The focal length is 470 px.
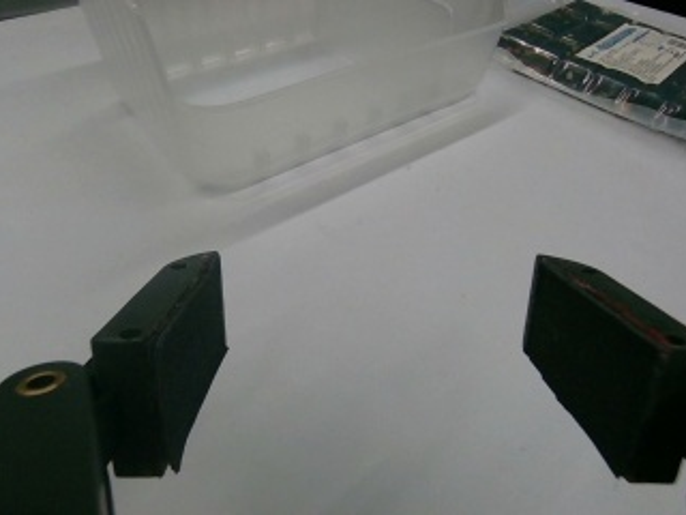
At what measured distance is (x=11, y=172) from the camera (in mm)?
235

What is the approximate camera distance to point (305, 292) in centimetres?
19.8

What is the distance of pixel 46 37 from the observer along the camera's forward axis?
338 mm

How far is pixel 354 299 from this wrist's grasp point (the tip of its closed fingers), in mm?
85

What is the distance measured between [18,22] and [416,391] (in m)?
0.403

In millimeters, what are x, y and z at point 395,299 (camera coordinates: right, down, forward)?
(22, 18, 200)

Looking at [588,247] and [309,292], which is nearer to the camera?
[309,292]

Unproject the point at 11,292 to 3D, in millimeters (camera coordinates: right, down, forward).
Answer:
(-136, 15, 187)

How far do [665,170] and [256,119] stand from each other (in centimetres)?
24.4

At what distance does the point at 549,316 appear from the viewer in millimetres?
95

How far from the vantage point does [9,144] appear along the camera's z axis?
25.0 cm

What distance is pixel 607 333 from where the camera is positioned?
78mm

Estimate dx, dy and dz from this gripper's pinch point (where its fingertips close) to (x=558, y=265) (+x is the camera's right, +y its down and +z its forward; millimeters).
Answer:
(37, -6, -19)

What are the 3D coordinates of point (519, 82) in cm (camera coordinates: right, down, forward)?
(13.0, -12.9, 34.6)

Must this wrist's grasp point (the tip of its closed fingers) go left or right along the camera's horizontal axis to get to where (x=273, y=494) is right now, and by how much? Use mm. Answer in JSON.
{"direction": "left", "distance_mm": 28}

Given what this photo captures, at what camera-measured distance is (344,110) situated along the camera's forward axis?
246 mm

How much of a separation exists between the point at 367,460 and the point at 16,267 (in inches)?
6.58

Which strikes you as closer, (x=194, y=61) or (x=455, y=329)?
(x=455, y=329)

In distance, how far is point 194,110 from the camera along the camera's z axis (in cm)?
19.4

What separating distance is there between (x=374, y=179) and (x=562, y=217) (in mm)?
100

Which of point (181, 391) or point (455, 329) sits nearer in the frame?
point (181, 391)

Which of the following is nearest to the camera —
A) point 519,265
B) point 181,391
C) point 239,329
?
point 181,391

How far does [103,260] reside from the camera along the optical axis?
7.94 inches

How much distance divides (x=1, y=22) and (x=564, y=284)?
17.25 inches

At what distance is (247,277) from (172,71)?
181 millimetres

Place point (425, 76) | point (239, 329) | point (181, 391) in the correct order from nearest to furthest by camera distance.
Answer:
point (181, 391) < point (239, 329) < point (425, 76)

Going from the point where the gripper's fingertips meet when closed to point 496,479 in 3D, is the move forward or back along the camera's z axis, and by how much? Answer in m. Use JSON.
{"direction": "forward", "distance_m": 0.039}
